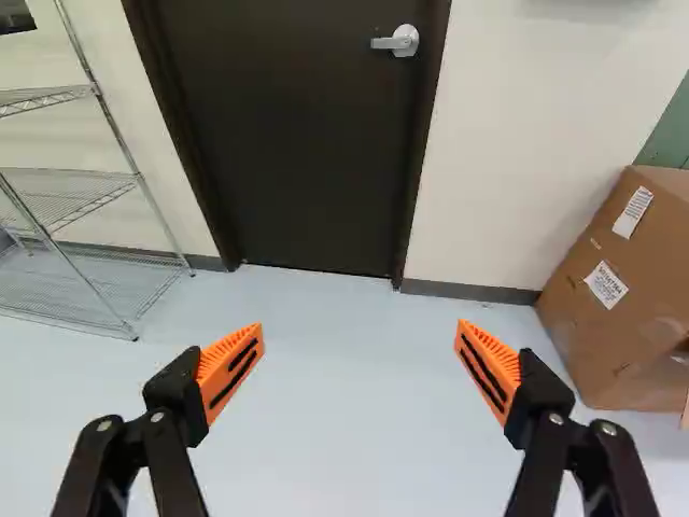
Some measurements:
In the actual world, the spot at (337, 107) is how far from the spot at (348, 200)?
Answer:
36.0 centimeters
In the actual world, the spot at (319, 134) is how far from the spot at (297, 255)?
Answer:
63.1 centimeters
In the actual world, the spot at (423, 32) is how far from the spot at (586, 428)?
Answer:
101.0 centimeters
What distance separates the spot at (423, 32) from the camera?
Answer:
74.8 centimeters
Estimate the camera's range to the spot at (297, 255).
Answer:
139.5 centimeters
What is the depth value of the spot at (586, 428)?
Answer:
10.5 centimeters
